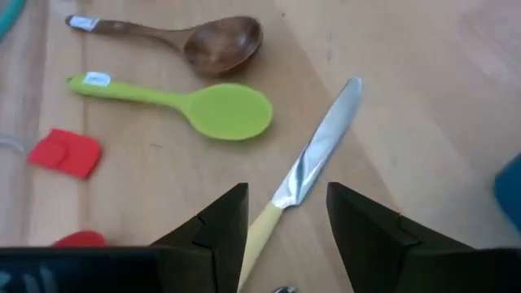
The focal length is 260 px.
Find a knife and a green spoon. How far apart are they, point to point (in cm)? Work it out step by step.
Knife: at (317, 159), depth: about 16.5 cm
Green spoon: at (203, 106), depth: about 18.5 cm
Gap in the image plane: about 8.4 cm
Depth gap = 18.5 - 16.5 = 2.0 cm
Distance = sqrt(gap in the image plane^2 + depth gap^2) = sqrt(8.4^2 + 2.0^2) = 8.6 cm
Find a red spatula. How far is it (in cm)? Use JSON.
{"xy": [66, 153], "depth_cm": 20.2}
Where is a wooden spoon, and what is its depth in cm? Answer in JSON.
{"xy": [203, 45], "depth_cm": 21.5}
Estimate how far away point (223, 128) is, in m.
0.18
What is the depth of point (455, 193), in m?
0.14
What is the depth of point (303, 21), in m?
0.22
